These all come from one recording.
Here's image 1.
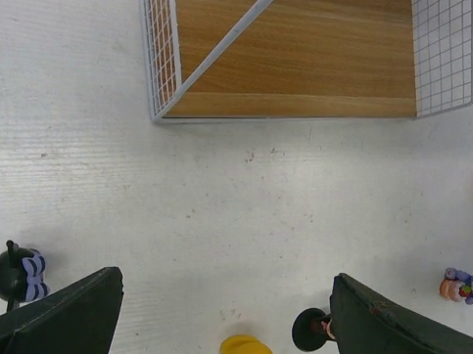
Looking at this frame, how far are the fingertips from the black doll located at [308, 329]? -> 27.9 cm.
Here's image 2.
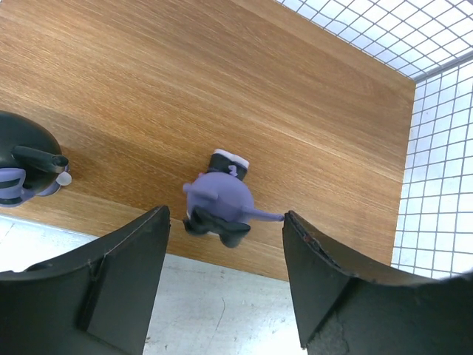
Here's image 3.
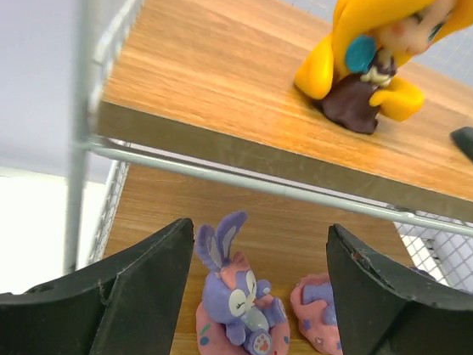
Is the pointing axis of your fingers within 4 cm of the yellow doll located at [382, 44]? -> No.
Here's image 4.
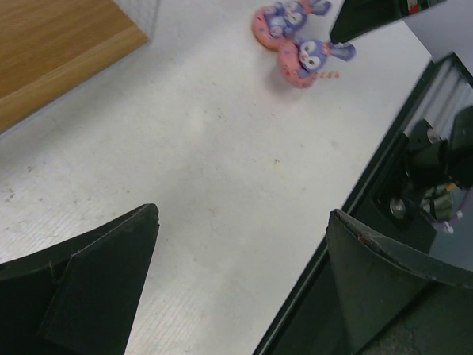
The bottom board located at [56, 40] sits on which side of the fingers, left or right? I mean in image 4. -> Left.
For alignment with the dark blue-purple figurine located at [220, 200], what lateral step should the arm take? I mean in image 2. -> Left 0.2 cm.
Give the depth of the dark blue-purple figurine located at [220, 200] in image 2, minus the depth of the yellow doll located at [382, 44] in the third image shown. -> 4.9 cm.
